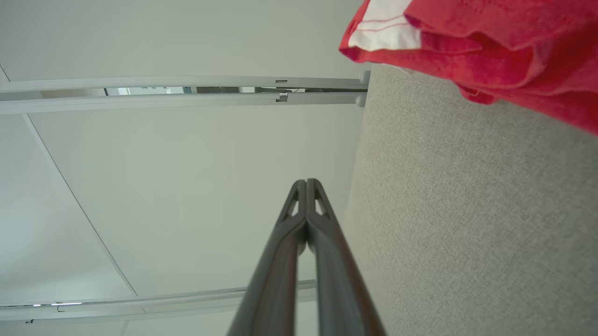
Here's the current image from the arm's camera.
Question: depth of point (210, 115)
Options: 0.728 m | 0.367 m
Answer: 0.728 m

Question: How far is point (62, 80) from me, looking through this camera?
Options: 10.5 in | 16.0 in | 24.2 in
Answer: 24.2 in

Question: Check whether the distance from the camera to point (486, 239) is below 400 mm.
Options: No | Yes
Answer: Yes

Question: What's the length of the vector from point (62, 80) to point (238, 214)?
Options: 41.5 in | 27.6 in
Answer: 27.6 in

